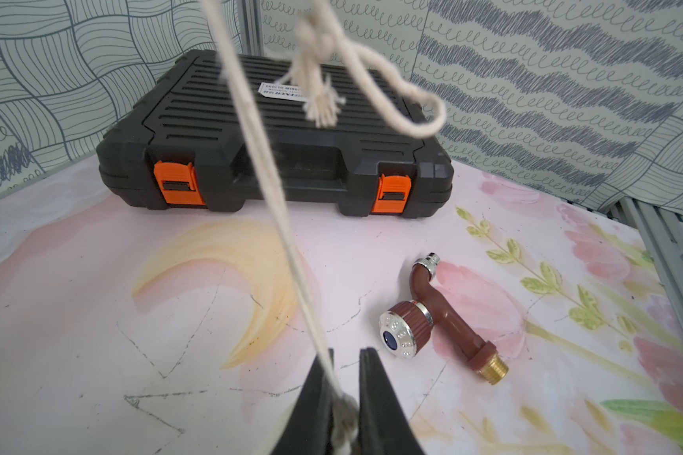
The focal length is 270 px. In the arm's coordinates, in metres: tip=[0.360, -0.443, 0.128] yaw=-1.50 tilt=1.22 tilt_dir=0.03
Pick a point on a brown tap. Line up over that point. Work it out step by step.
Brown tap: at (435, 319)
Going straight down, the gripper lands at: (329, 421)
Offset right in the image ~ 0.091 m
Offset up in the image ~ 0.068 m
Image right, in the arm's axes = (cos(yaw), sin(yaw)) = (cos(-1.50), sin(-1.50)) = (0.071, -0.997)
Image up, in the arm's axes = (-sin(yaw), cos(yaw)) = (0.997, 0.071)
Move = offset right * image right + offset up * image up = 0.091 * (0.071, -0.997) + 0.068 * (0.997, 0.071) = (0.074, -0.086) m
New position = tip + move = (0.360, -0.443) + (0.074, -0.086) = (0.434, -0.529) m
Distance to move = sqrt(0.074**2 + (-0.086)**2) = 0.113 m
Already lined up (within 0.02 m)? 0.113 >= 0.02, so no
